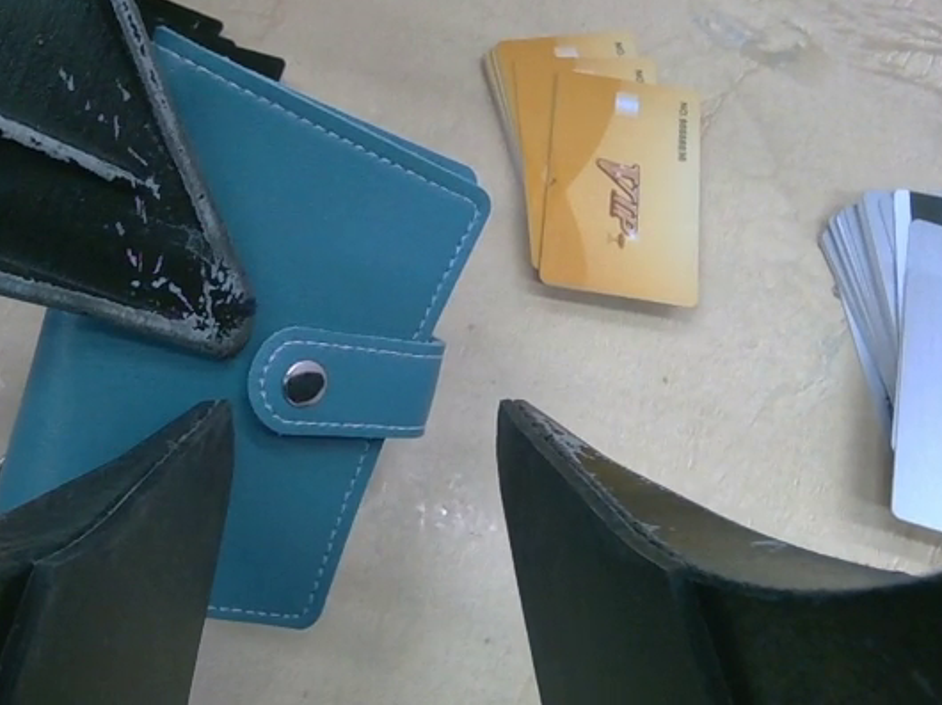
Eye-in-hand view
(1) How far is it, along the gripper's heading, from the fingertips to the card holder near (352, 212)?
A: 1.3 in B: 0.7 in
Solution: A
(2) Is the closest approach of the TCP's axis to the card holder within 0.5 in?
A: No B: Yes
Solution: A
